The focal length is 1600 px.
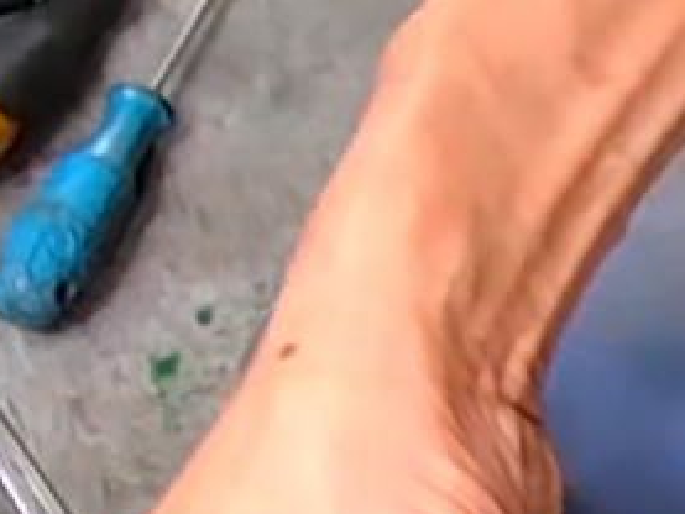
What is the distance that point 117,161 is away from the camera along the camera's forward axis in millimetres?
492

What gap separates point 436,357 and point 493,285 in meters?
0.02

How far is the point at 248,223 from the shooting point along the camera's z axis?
1.682 feet

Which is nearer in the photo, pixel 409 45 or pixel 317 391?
pixel 317 391

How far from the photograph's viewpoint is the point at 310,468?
0.798 ft

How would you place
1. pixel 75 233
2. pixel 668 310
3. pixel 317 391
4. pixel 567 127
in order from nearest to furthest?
pixel 317 391, pixel 567 127, pixel 668 310, pixel 75 233

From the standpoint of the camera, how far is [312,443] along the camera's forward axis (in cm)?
24.5

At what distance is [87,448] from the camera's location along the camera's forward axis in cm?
45.0

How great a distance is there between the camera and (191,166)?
1.725 ft

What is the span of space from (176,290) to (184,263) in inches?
0.45

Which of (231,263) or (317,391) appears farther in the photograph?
(231,263)

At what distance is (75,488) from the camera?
44.1 centimetres

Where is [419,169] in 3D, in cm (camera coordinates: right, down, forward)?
(1.3, -1.5, 27.1)

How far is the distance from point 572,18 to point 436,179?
45mm

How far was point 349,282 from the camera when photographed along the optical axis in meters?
0.26

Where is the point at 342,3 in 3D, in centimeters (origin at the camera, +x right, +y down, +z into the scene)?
(0.0, -9.2, 58.0)

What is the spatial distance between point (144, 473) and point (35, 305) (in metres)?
0.06

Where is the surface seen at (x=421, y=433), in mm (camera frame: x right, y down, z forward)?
(12, 27, 251)

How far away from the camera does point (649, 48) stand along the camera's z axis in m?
0.30

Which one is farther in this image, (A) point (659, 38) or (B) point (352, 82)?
(B) point (352, 82)

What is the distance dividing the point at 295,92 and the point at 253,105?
0.02 meters

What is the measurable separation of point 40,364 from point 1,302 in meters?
0.02

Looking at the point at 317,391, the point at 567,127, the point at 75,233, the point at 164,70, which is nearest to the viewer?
the point at 317,391
